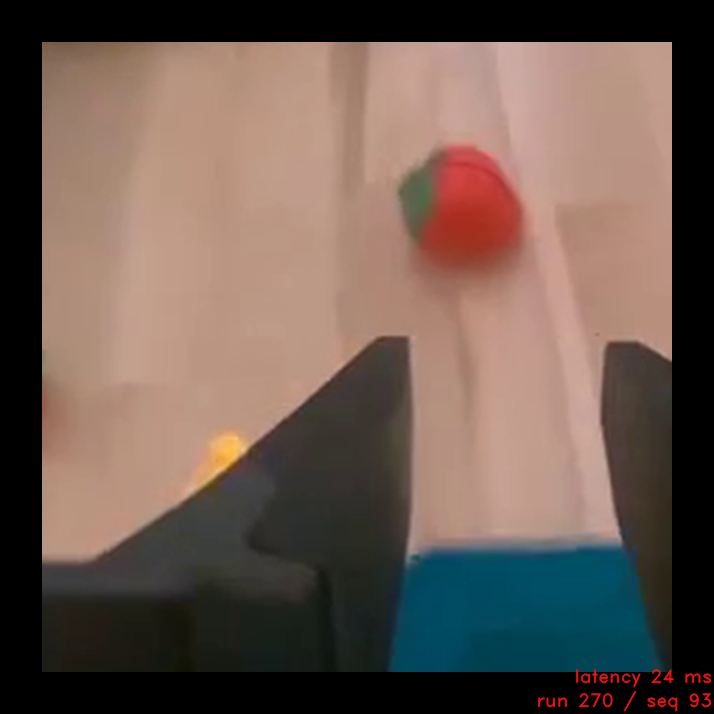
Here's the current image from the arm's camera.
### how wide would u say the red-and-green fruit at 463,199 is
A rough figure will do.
43 millimeters

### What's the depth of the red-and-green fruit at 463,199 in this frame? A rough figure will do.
345 millimeters

